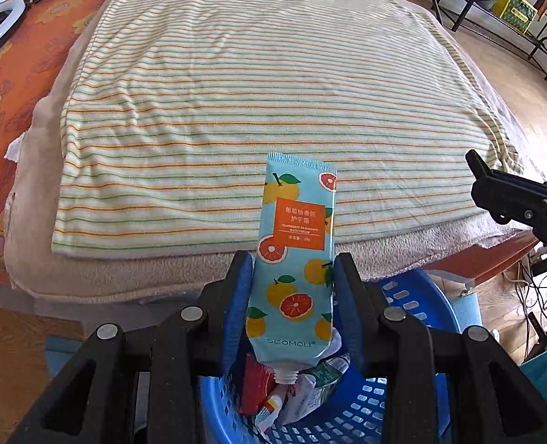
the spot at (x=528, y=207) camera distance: 10.4 cm.
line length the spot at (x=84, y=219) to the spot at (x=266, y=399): 27.5 cm.
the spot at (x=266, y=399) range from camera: 29.4 cm.
